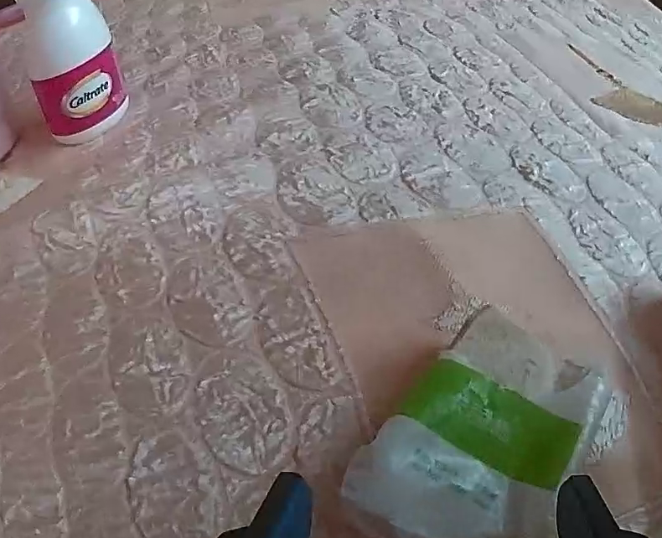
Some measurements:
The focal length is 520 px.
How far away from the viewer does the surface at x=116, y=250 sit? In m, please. 0.206 meters
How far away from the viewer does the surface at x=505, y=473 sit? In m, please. 0.122 meters
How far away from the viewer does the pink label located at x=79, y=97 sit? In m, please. 0.241 meters
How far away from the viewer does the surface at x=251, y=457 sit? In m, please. 0.147 meters
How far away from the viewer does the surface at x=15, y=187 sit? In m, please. 0.243 meters
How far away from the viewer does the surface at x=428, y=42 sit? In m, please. 0.317 meters
